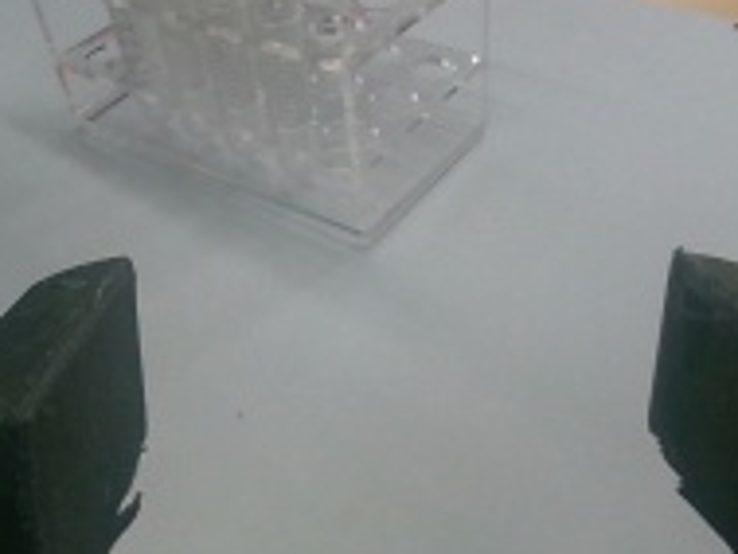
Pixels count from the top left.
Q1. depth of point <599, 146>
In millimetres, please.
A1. In camera coordinates, point <599, 146> has a depth of 327 millimetres.

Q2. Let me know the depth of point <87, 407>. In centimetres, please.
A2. Seen from the camera, point <87, 407> lies at a depth of 8.3 centimetres.

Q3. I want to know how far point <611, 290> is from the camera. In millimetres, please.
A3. Point <611, 290> sits 272 millimetres from the camera.

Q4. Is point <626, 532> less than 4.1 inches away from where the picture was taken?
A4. No

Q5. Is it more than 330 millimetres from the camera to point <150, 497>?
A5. No

